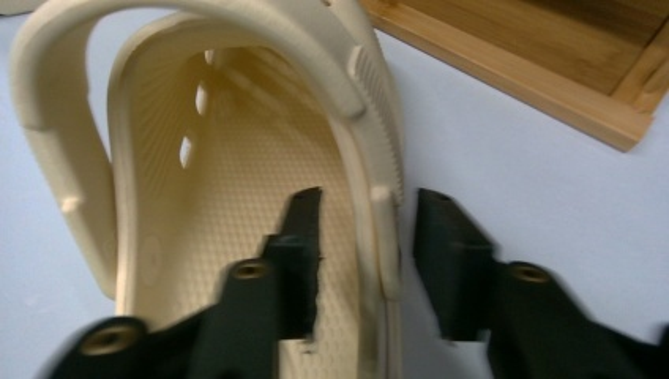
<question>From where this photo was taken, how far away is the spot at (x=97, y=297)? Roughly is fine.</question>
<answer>Its depth is about 0.16 m.</answer>
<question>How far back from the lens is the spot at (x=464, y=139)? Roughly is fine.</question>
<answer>Maybe 0.18 m.</answer>
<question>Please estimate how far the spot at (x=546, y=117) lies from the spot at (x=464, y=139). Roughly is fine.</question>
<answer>0.05 m or so.</answer>
